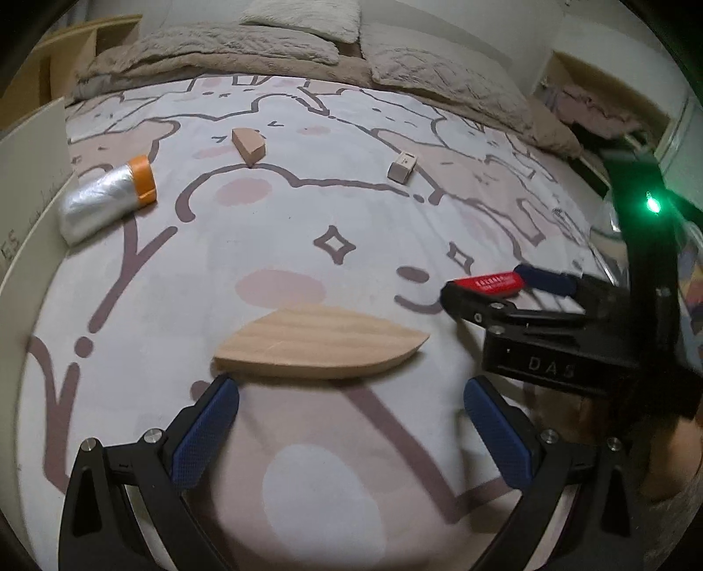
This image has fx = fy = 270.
1. How much farther off is the small beige box @ <402, 167> than pixel <391, 470> in cm? Not visible? Then just say 'none'.
Something like 14.2 cm.
2. If I'm looking through this camera, how far away is the small wooden wedge in cm? Not visible? Then just say 'none'.
Roughly 22.0 cm.
